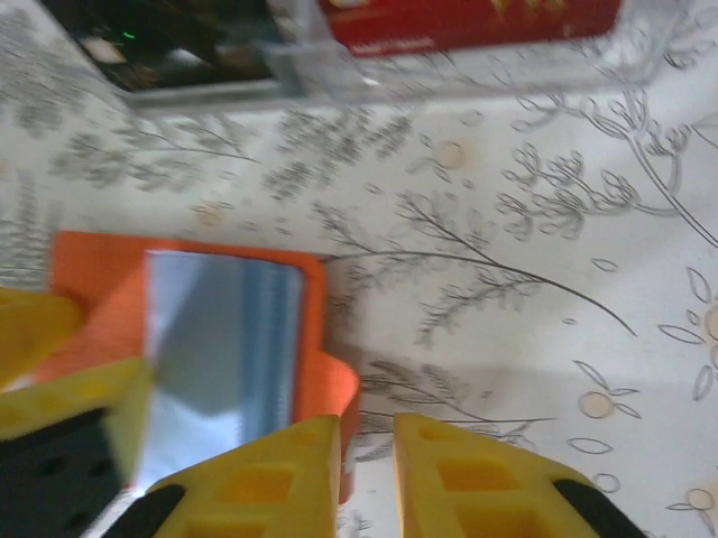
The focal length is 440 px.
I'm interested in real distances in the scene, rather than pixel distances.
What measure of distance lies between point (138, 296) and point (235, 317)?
52mm

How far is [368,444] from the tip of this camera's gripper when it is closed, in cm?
6.3

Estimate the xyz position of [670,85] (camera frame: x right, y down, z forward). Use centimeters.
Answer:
(8.9, -5.3, 12.5)

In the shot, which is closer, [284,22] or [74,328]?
[284,22]

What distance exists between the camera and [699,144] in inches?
4.83

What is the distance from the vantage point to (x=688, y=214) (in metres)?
0.12

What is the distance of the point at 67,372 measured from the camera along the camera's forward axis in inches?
7.53

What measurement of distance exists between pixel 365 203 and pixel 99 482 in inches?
4.82

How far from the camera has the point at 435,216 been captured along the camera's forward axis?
0.15 m

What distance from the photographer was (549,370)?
133mm

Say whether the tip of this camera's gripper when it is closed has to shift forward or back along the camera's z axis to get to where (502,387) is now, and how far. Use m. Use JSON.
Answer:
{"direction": "forward", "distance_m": 0.044}

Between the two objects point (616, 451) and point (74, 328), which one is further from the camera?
point (74, 328)

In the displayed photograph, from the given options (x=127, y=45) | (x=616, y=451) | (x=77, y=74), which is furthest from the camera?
(x=77, y=74)

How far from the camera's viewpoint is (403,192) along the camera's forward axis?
5.90 inches

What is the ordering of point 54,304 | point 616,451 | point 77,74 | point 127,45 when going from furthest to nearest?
point 77,74
point 54,304
point 127,45
point 616,451

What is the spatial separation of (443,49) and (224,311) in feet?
0.38

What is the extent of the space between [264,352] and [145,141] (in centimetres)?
10.8

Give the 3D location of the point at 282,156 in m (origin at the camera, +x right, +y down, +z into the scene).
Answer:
(-0.030, -0.042, 0.165)

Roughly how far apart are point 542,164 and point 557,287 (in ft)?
0.13

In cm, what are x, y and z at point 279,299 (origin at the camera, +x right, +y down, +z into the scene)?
(-2.9, 1.1, 15.3)

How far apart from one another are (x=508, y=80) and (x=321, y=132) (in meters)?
0.07

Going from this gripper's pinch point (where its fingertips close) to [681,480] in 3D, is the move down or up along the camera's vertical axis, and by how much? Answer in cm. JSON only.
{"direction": "down", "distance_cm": 2.4}

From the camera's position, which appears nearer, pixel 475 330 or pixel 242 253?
pixel 475 330

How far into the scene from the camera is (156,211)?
0.604ft

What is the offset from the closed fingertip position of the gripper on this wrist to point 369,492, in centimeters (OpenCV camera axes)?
(0.1, 4.2, 5.7)

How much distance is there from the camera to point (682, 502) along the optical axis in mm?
121

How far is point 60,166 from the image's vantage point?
203mm
